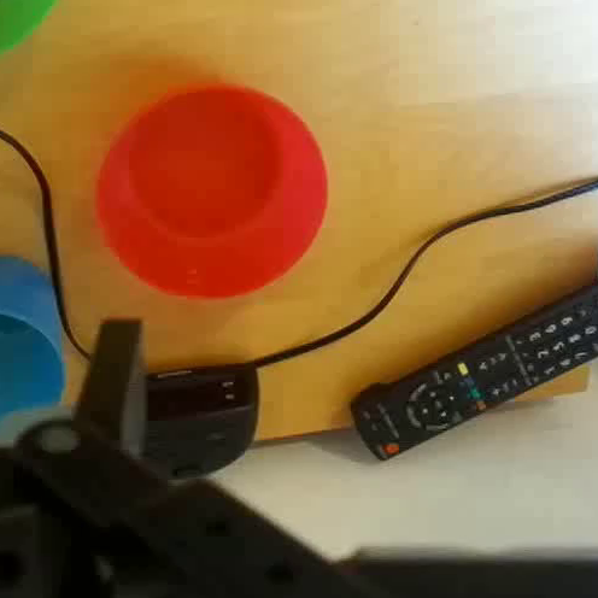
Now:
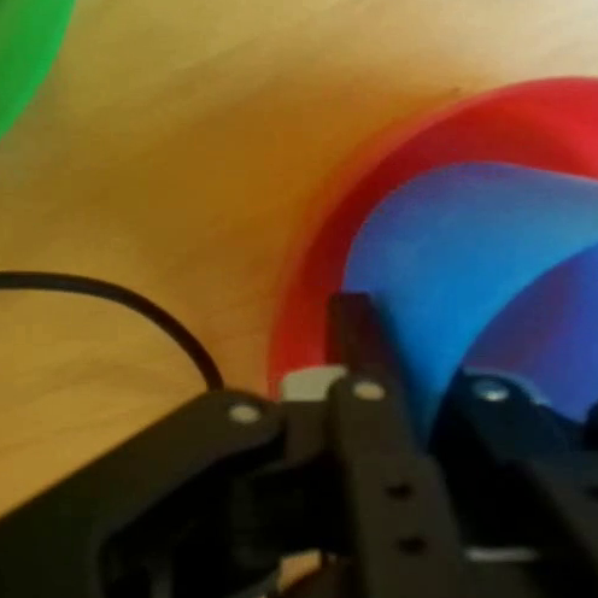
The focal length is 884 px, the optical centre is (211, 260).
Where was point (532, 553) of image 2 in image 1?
on the gripper
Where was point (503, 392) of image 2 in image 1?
on the gripper
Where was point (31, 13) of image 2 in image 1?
out of view
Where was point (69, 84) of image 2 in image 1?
[41, 25]
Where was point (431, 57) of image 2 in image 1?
[210, 58]
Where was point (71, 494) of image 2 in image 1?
on the gripper
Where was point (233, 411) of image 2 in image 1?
on the gripper
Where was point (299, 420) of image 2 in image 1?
on the gripper
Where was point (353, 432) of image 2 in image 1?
on the gripper
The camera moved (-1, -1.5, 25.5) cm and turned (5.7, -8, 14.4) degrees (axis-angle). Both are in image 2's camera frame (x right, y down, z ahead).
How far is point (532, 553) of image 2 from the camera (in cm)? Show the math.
Match in image 1: it moves with the camera, so can't triangulate
Depth ≈ 9.7 cm
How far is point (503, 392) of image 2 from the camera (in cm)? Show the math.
Match in image 1: it moves with the camera, so can't triangulate
Depth ≈ 12.7 cm
